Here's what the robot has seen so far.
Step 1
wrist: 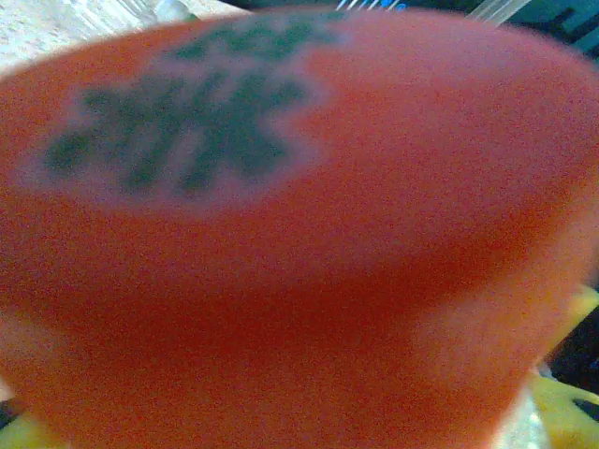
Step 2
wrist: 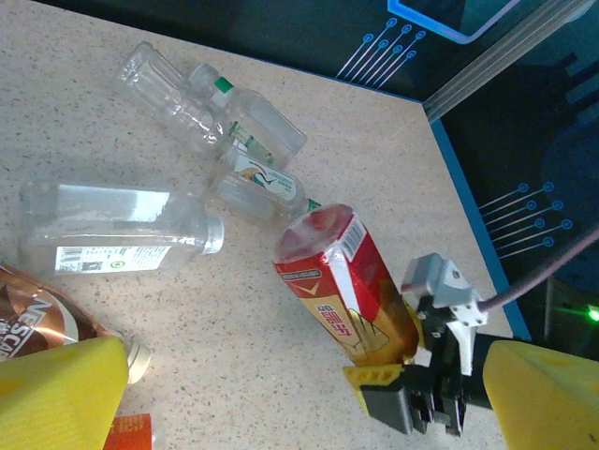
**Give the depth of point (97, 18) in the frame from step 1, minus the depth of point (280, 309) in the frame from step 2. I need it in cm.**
-12.7 cm

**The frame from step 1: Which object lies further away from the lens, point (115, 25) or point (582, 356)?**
point (115, 25)

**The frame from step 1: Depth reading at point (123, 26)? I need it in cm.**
30.6 cm

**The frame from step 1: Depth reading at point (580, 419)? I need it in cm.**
5.6 cm

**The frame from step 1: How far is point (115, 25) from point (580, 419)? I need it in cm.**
37.3 cm

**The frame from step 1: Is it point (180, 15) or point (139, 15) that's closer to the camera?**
point (139, 15)

